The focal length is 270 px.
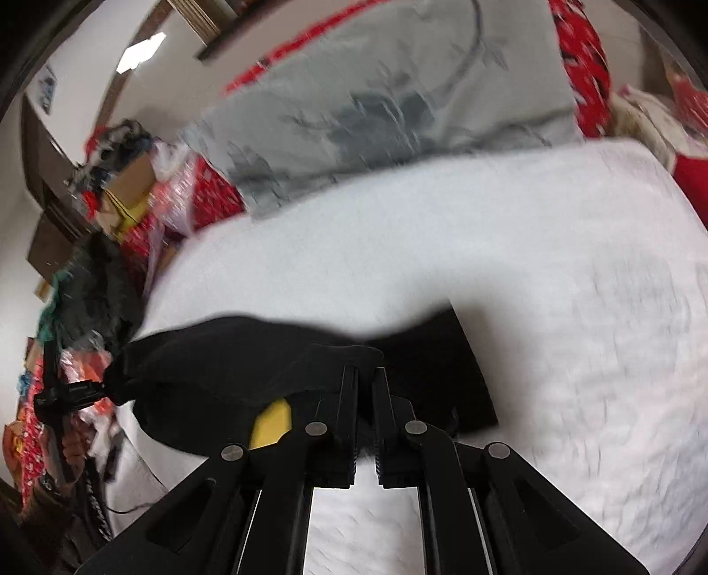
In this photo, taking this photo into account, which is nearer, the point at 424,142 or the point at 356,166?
the point at 424,142

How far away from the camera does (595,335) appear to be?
5.45 inches

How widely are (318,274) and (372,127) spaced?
218 mm

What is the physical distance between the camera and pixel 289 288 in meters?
0.32

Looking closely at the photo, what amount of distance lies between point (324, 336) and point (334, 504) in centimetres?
14.6

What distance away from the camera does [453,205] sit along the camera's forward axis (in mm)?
274

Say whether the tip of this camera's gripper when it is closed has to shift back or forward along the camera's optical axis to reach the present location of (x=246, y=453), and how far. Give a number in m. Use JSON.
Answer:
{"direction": "back", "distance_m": 0.065}

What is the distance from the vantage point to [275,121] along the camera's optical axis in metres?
0.33

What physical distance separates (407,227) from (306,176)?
0.858 ft

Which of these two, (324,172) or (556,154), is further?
(324,172)

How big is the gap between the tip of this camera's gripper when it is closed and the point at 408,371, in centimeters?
6.6

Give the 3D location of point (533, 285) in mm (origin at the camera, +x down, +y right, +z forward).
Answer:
(-15, 135, 184)

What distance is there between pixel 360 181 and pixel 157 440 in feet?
1.69

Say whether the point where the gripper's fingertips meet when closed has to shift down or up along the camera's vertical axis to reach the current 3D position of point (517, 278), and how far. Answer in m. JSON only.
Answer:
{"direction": "up", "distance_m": 0.057}

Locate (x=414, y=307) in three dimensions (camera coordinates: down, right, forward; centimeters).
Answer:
(0.2, 4.5, 22.6)

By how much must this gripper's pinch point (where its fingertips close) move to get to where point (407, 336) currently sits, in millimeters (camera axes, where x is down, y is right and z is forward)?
(-12, 34, 77)

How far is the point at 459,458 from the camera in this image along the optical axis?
0.218 ft

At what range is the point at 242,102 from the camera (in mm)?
315

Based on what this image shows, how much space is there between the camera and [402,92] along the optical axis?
0.26m

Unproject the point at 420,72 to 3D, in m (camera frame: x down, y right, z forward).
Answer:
(-0.280, 0.071, 0.236)

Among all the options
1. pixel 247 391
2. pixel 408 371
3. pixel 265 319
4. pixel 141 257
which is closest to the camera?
pixel 408 371

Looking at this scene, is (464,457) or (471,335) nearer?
(464,457)

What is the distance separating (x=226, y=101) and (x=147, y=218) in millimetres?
802

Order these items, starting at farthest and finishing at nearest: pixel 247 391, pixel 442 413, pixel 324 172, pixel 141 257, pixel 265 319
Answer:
pixel 141 257, pixel 324 172, pixel 265 319, pixel 247 391, pixel 442 413

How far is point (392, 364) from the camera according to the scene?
19.5cm

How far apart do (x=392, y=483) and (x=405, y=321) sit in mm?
164

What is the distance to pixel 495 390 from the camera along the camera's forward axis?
16.0 centimetres
